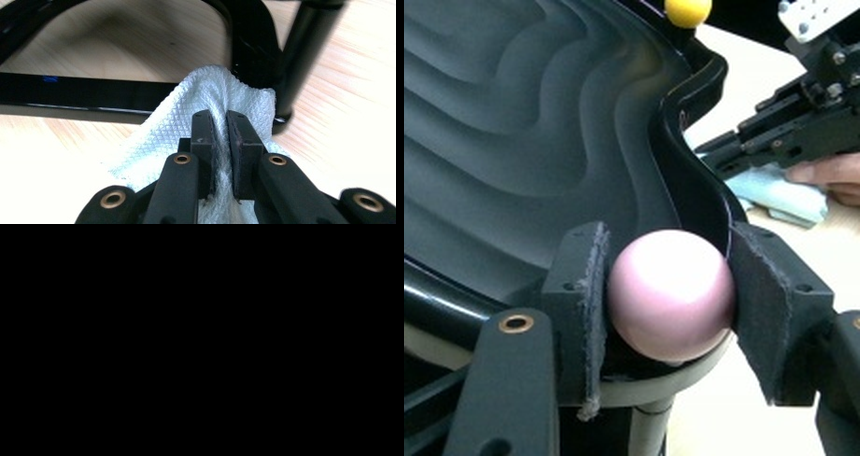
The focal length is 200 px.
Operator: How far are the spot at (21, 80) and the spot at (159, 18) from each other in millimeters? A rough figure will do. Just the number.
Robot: 133
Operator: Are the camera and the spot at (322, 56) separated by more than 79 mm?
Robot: Yes
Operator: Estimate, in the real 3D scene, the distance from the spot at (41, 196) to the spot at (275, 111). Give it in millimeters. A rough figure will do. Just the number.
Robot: 135
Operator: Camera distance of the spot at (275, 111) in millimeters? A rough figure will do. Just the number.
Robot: 109
